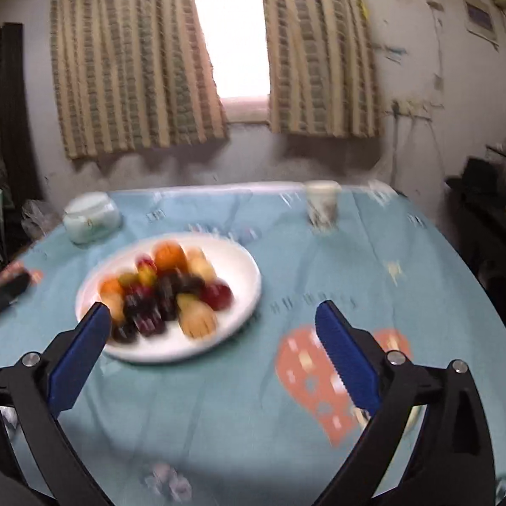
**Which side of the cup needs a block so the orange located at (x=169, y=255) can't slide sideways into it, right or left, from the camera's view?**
left

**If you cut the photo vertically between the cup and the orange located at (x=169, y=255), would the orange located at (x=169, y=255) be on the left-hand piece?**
yes

